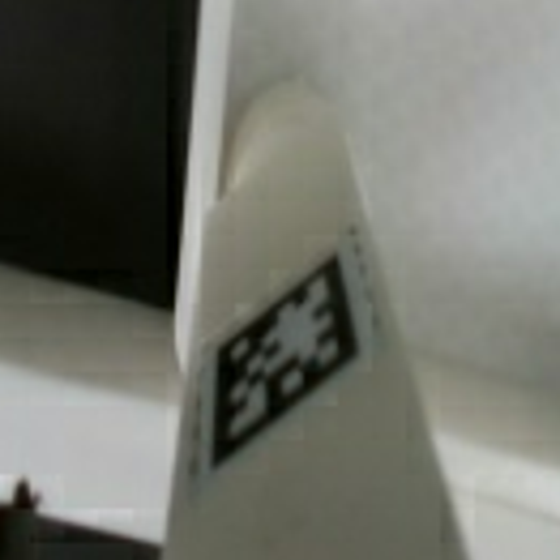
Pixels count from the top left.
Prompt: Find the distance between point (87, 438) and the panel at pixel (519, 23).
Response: 12.0 centimeters

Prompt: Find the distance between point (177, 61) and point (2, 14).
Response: 4.3 centimeters

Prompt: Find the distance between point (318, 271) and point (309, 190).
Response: 2.2 centimeters

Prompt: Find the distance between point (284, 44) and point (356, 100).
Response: 2.1 centimeters

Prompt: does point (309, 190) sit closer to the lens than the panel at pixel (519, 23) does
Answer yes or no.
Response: yes

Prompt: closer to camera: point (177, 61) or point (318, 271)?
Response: point (318, 271)

